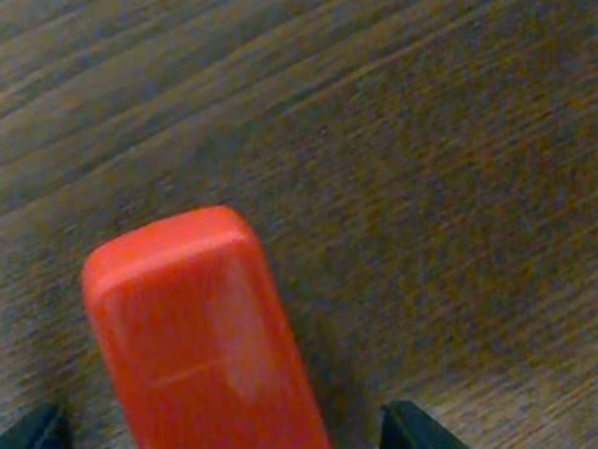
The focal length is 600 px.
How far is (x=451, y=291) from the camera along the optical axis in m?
0.11

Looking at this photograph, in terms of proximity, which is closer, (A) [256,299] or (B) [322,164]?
(A) [256,299]

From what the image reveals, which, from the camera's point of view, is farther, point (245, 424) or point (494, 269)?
point (494, 269)

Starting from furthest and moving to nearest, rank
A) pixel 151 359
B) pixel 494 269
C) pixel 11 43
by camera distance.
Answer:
pixel 494 269
pixel 11 43
pixel 151 359

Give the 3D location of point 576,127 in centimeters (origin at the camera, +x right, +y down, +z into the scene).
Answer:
(5.2, -1.8, 11.9)

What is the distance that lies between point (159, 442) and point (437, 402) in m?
0.06

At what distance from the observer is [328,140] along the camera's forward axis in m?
0.11

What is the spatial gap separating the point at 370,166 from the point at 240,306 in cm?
5.2

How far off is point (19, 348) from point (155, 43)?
0.185 ft

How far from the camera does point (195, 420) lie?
6.4 centimetres

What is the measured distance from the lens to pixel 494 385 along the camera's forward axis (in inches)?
4.53

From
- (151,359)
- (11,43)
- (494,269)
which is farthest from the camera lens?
(494,269)

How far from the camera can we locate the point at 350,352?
108 millimetres

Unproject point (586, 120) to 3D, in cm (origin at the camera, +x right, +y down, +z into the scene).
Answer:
(5.4, -2.0, 11.9)

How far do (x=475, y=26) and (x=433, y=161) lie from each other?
2.6 centimetres

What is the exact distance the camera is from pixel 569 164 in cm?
11.8

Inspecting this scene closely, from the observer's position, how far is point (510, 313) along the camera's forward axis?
11.6 cm

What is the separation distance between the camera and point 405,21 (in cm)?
11.1

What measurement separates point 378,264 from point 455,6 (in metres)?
0.05

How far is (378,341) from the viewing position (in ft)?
0.36

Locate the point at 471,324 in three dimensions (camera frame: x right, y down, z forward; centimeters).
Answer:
(3.1, 1.8, 11.4)

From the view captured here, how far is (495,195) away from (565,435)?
1.86 inches

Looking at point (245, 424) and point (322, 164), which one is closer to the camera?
point (245, 424)
